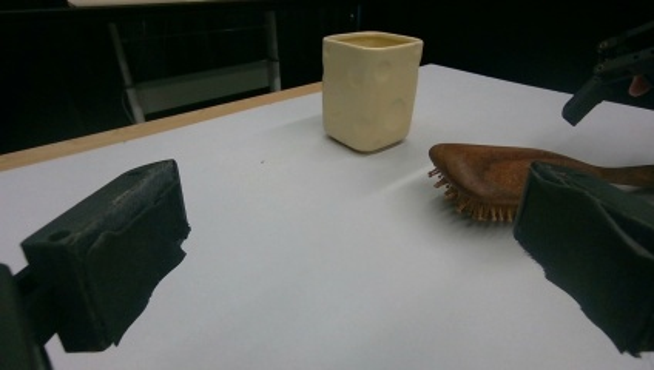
- hey which is further back, the wooden hairbrush seen at (482,171) or the cream square cup seen at (370,59)
Use a full sentence.
- Given the wooden hairbrush seen at (482,171) and the cream square cup seen at (370,59), the farther one from the lens is the cream square cup.
- Please work out how wide the cream square cup seen at (370,59) is. Report lengths in centimeters. Use a full sentence.
- The true width of the cream square cup seen at (370,59) is 9.8 centimetres.
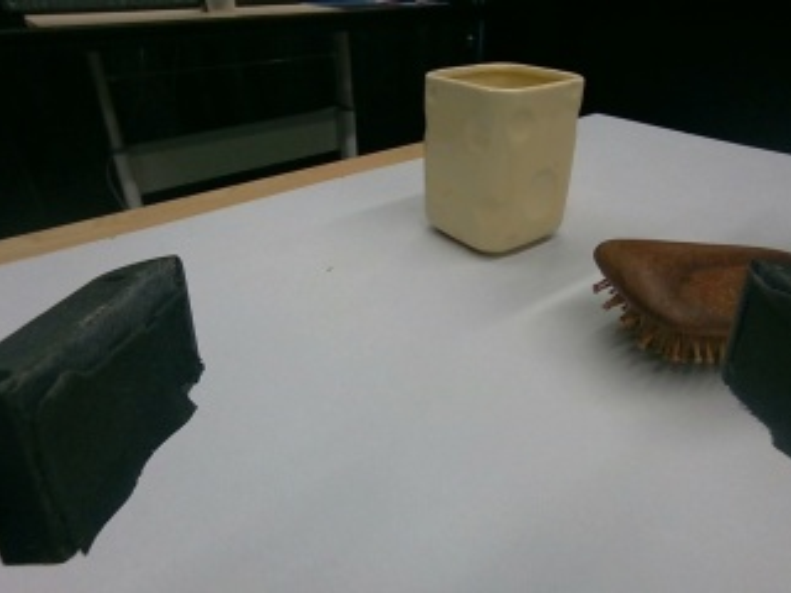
- hey which is further back, the brown wooden hairbrush seen at (671,280) or the cream square cup seen at (505,105)
Use a full sentence.
- Given the brown wooden hairbrush seen at (671,280) and the cream square cup seen at (505,105), the farther one from the lens is the cream square cup.
